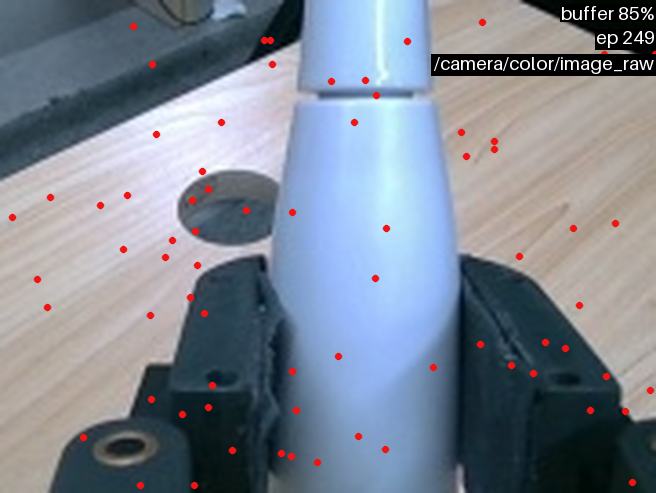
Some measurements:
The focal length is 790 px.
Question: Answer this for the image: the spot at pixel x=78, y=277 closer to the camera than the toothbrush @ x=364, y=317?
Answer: No.

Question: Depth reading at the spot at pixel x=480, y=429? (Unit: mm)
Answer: 90 mm.

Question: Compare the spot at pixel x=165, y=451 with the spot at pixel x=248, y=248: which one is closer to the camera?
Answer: The spot at pixel x=165, y=451.

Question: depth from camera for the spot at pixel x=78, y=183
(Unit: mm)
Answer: 355 mm.

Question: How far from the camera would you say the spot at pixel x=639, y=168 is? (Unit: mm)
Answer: 376 mm.

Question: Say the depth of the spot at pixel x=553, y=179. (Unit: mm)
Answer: 368 mm.

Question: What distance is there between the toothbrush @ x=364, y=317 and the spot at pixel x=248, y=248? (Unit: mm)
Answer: 242 mm.

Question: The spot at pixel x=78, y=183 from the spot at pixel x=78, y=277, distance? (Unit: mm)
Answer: 60 mm.

